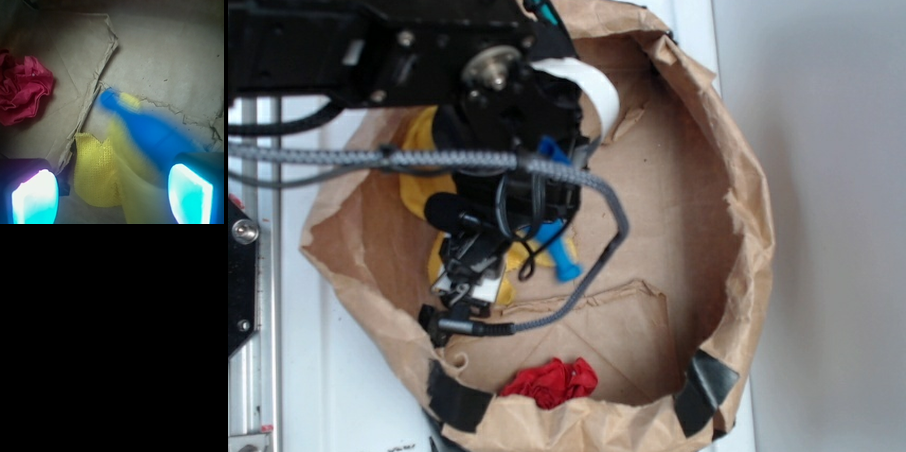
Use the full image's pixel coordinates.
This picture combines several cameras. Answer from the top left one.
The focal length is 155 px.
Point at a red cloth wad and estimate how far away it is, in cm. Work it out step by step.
Location: (15, 89)
Endpoints: (11, 56), (29, 117)
Apparent size = √((29 - 11)² + (117 - 56)²) = 64 px
Actual size ≈ 5.2 cm
Depth = focal length × actual size / apparent size = 155 × 5.2 / 64 = 12.6 cm
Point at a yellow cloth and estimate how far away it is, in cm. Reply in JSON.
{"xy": [96, 172], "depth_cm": 12.1}
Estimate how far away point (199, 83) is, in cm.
12.4
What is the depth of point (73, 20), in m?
0.149
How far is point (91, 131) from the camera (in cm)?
13.5
